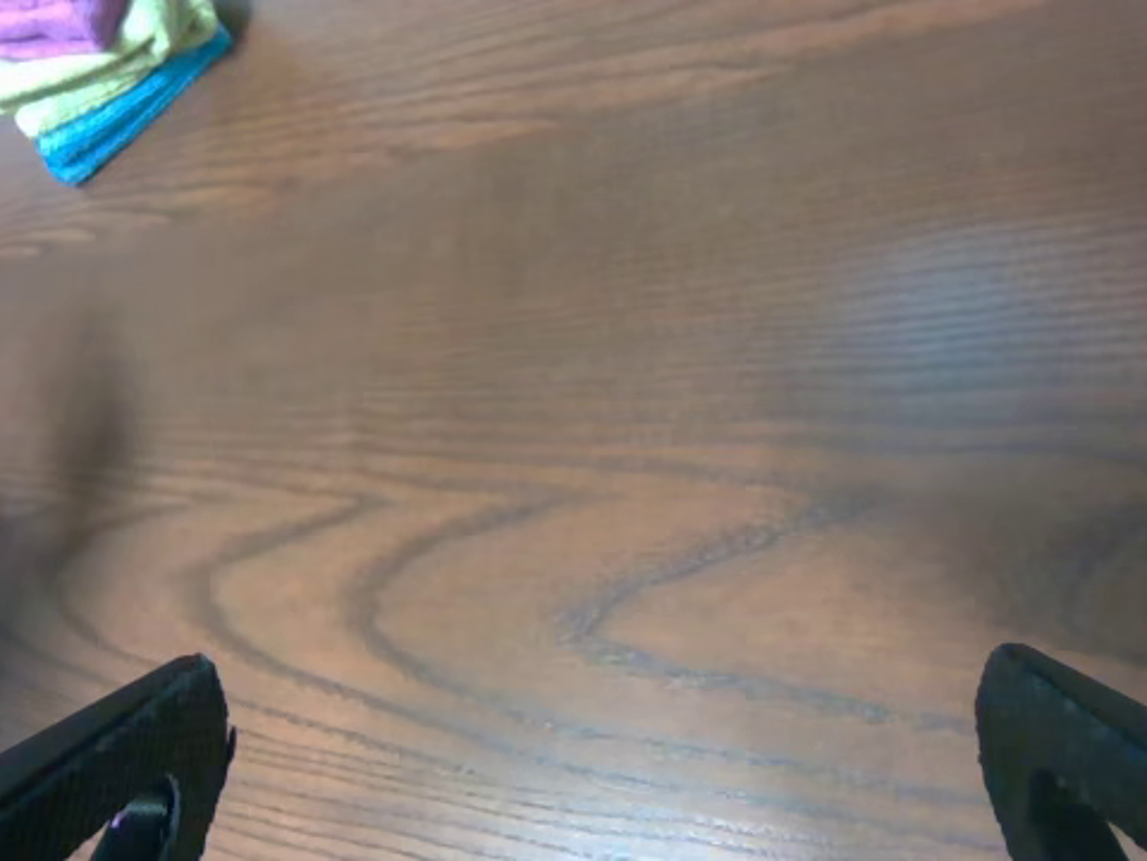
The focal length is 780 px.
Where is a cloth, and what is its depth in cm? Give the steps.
Pixel: (80, 144)
Opposite edges: (49, 166), (202, 73)
Apparent span = √((202 − 49)² + (166 − 73)²) = 179 px
Physical span ≈ 11.7 cm
Distance from the camera = focal length × physical span / apparent span = 780 × 11.7 / 179 = 51.0 cm
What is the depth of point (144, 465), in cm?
39.5
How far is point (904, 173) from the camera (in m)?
0.27
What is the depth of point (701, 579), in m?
0.25
